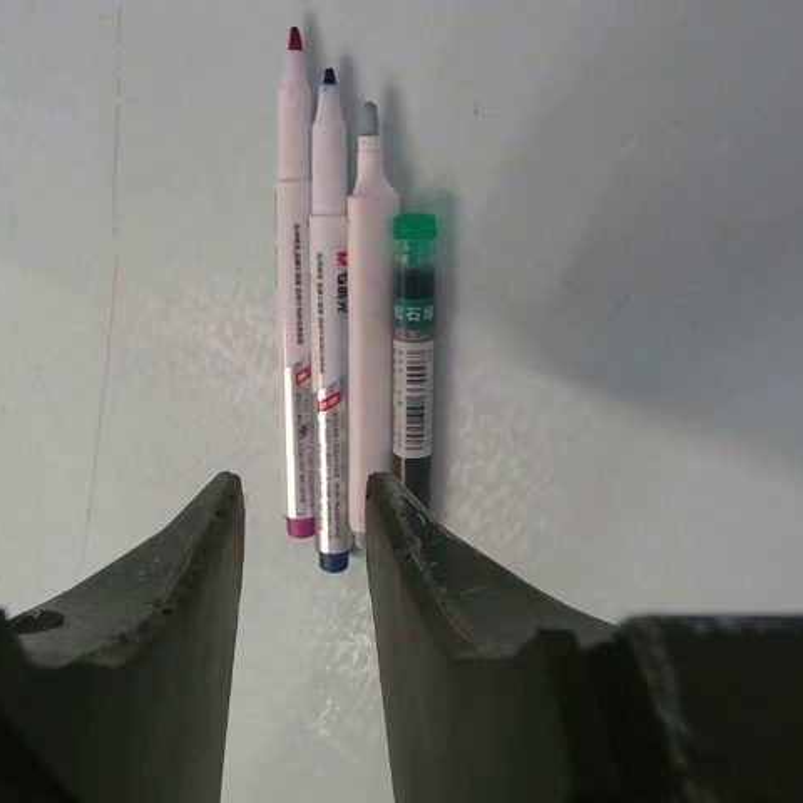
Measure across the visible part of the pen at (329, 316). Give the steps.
Physical size ≈ 13.1 cm
Edge pixels: (327, 69), (332, 571)
Apparent size = √((332 − 327)² + (571 − 69)²) = 502 px
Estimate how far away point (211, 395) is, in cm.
22.5
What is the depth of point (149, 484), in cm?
25.6
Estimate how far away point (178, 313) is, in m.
0.222
